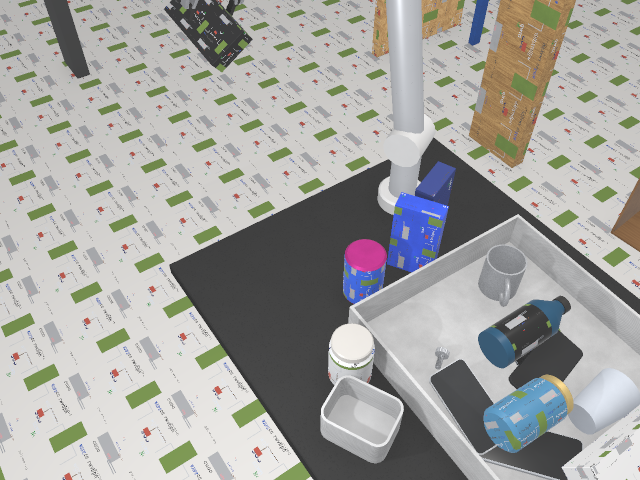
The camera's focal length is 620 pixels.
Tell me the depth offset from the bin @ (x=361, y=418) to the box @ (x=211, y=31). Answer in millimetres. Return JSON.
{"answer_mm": 222}
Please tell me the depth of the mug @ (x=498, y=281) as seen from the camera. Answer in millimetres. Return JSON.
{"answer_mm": 1117}
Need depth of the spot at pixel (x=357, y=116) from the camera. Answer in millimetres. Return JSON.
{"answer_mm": 2536}
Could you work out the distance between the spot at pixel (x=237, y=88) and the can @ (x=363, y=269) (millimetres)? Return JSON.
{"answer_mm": 1788}
